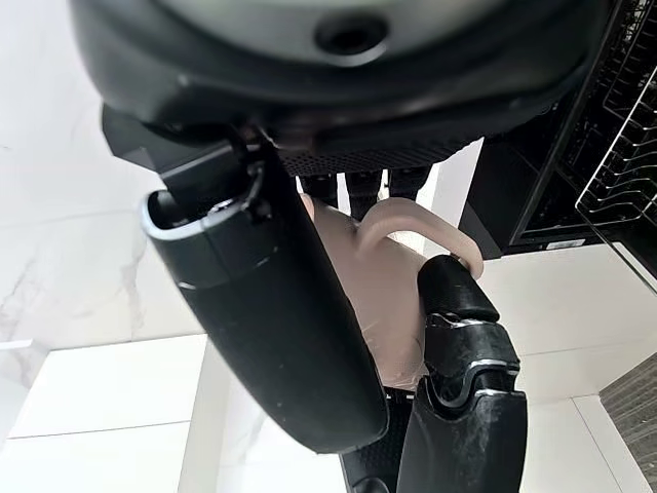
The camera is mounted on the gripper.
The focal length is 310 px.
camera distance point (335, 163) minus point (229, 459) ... -30.4 inches
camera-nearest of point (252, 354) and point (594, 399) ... point (252, 354)
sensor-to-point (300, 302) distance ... 2.6 inches
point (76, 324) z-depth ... 35.4 inches
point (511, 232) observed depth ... 18.0 inches
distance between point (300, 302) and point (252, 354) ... 0.6 inches
